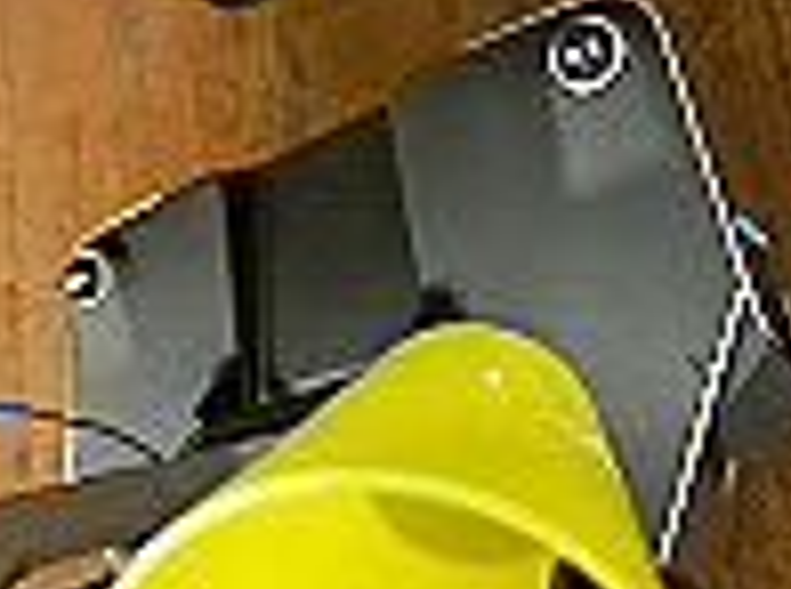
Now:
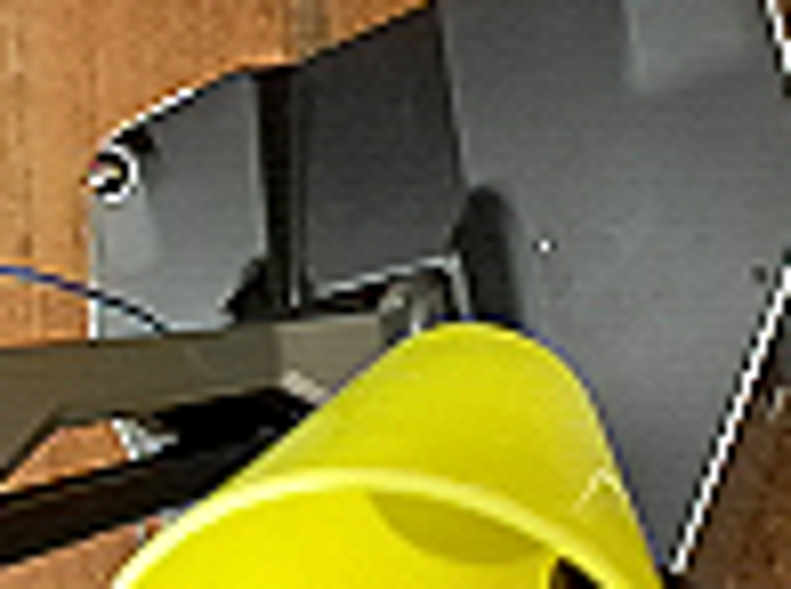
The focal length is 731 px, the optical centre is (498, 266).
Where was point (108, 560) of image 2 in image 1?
out of view
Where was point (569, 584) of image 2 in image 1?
on the gripper
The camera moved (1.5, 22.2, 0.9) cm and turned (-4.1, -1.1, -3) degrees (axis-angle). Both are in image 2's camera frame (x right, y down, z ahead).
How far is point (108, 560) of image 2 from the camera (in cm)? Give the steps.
In image 1: out of view, so can't triangulate
Estimated depth: about 110.7 cm
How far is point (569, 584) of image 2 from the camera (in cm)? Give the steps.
In image 1: it moves with the camera, so can't triangulate
Estimated depth: about 10.2 cm
